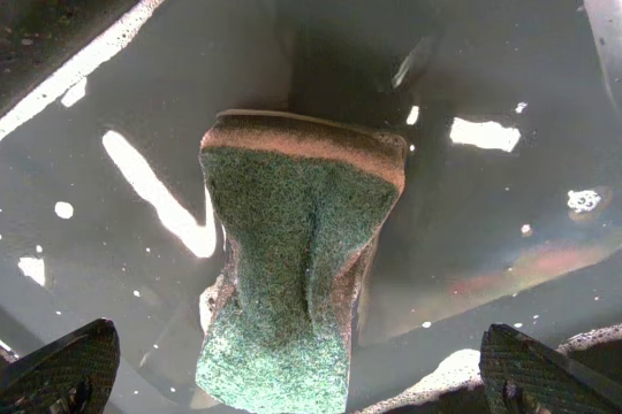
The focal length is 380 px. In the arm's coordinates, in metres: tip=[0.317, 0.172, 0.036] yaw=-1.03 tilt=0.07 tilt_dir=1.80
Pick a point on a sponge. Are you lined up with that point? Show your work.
Sponge: pixel (298, 243)
Spot straight below the gripper: (298, 317)
Offset right in the picture ≈ -0.001 m
Offset up in the picture ≈ 0.022 m
Picture right, in the arm's axes = (cos(yaw), sin(yaw)) = (cos(-1.03), sin(-1.03)) = (0.515, -0.857)
Picture up, in the arm's axes = (-sin(yaw), cos(yaw)) = (0.857, 0.515)
Move = offset right × picture right + offset up × picture up = -0.001 × (0.515, -0.857) + 0.022 × (0.857, 0.515) = (0.018, 0.012) m
Target = tip + move = (0.317, 0.172) + (0.018, 0.012) = (0.335, 0.184) m
Distance to move = √(0.018² + 0.012²) = 0.022 m
Lined up (within 0.02 m)? 0.022 ≥ 0.02, so no
